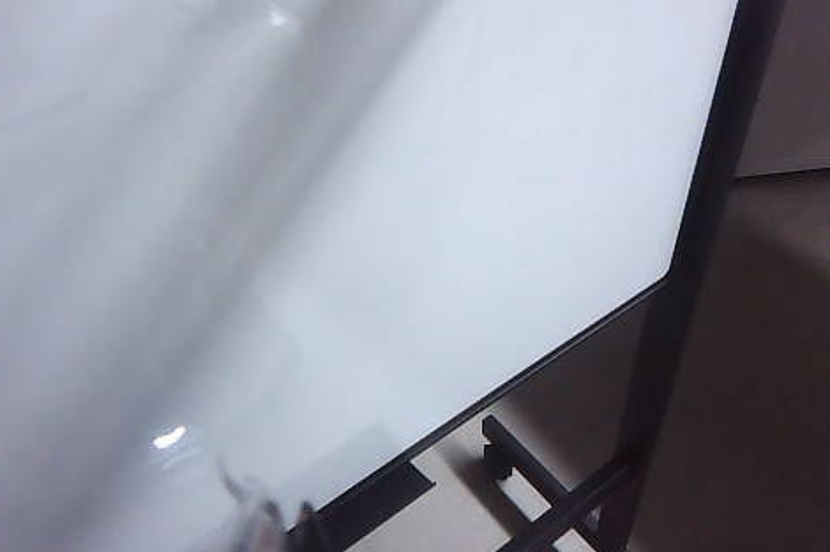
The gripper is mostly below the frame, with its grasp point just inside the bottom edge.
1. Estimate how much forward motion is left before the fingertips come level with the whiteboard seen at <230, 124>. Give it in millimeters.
280
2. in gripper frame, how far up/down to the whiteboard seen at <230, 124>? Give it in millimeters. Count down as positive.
64
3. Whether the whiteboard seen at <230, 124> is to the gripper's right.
no
